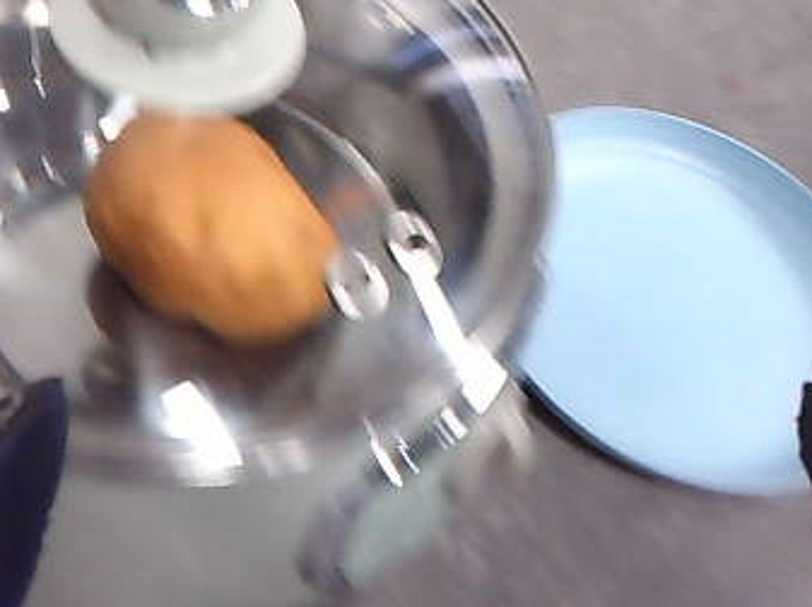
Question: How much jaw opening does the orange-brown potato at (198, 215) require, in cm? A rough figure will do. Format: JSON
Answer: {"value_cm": 6}

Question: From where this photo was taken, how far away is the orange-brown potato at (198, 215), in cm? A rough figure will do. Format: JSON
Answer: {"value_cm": 35}

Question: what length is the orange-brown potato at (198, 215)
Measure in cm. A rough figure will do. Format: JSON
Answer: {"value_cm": 9}

